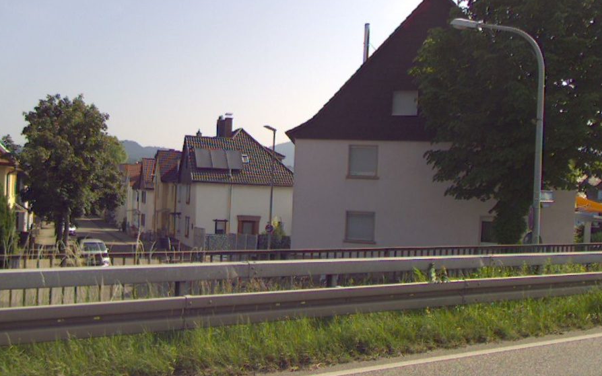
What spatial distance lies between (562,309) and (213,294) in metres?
5.72

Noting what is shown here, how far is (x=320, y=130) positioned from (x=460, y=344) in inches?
958

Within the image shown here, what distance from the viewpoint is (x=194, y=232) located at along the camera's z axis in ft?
155

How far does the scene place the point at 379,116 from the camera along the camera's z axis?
3156cm

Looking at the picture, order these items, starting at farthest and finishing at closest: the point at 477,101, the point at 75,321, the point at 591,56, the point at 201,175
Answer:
the point at 201,175 > the point at 477,101 > the point at 591,56 > the point at 75,321

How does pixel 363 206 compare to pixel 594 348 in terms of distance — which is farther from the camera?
pixel 363 206

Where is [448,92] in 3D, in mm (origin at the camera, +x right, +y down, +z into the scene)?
(5284, -3377, 25950)

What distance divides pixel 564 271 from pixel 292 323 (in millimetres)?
4968

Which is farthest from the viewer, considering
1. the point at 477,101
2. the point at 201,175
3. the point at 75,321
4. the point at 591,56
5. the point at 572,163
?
the point at 201,175

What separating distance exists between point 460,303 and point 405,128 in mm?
23232

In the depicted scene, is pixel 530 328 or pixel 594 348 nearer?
pixel 594 348

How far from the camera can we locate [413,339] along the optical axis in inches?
301

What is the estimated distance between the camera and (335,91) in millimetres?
31634

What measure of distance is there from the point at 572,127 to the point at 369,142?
960cm

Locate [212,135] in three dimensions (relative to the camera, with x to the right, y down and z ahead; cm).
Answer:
(-750, -422, 5526)

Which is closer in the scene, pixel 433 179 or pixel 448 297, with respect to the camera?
pixel 448 297

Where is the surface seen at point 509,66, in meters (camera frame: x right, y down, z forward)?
(7.10, -4.05, 24.94)

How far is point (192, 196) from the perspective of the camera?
52.3 meters

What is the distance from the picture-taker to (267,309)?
6.67 metres

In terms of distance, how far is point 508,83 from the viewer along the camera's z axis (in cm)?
2456

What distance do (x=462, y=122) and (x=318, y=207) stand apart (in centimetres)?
844

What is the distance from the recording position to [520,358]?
7.25 meters

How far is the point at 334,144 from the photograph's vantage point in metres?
31.7
